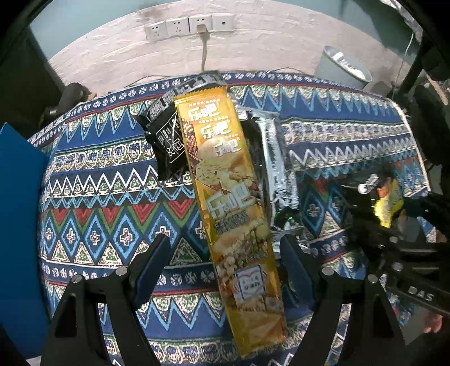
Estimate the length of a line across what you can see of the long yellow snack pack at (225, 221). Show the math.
Real size ≈ 3.8 cm
Edges: (204, 227), (263, 213)
Size in the image = √((263 - 204)² + (227 - 213)²) = 61 px
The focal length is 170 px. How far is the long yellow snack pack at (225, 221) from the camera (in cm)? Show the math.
Distance from the camera = focal length · real size / size in the image = 170 · 3.8 / 61 = 10.6 cm
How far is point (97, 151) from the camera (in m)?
0.153
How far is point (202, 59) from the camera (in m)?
0.584
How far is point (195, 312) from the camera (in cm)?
12.2
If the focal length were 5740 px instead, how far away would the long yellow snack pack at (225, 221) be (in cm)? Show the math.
Distance from the camera = focal length · real size / size in the image = 5740 · 3.8 / 61 = 357.6 cm
